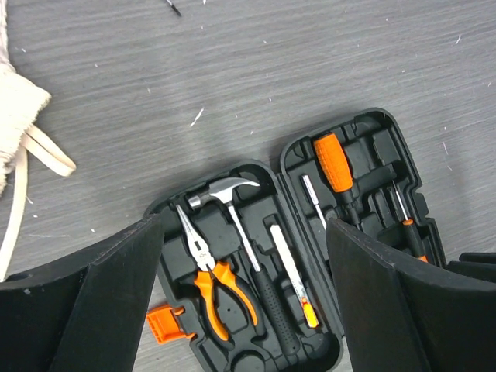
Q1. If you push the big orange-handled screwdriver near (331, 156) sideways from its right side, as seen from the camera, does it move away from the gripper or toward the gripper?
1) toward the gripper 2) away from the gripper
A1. 1

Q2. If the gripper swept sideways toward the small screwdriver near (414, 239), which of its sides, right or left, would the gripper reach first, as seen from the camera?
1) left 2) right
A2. 1

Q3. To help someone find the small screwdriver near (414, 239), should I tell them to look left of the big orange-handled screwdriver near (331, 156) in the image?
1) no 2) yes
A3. 1

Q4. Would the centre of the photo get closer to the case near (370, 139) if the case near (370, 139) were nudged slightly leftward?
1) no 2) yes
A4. 2

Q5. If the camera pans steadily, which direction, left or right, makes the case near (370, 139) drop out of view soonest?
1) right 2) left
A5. 2

